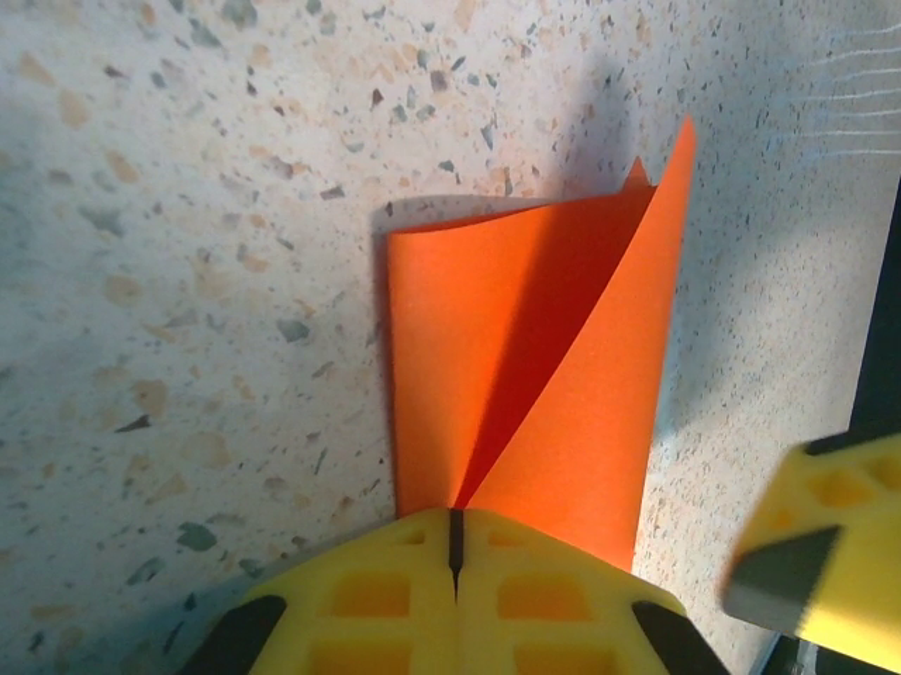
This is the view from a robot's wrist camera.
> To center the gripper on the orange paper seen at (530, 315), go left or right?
To reach the orange paper seen at (530, 315), the hand has to go right.
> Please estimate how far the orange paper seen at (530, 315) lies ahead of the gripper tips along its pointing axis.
In the pointing direction, the distance still to close between the jaws and the orange paper seen at (530, 315) is 0.9 inches.
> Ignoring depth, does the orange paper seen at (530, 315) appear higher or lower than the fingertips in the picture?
The orange paper seen at (530, 315) is higher in the picture.
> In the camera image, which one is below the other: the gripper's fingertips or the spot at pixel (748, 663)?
The spot at pixel (748, 663) appears below the gripper's fingertips in the camera image.
